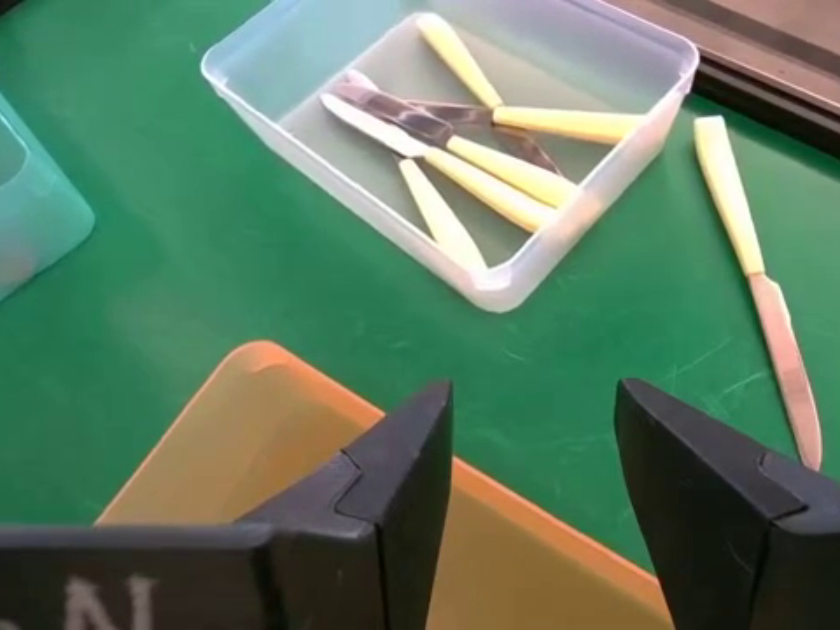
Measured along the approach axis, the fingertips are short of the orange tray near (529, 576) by 11.3cm.
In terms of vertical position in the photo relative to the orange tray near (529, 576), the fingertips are further up.
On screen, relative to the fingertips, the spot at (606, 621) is lower.
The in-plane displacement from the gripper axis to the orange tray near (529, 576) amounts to 0.6cm right and 15.4cm down.
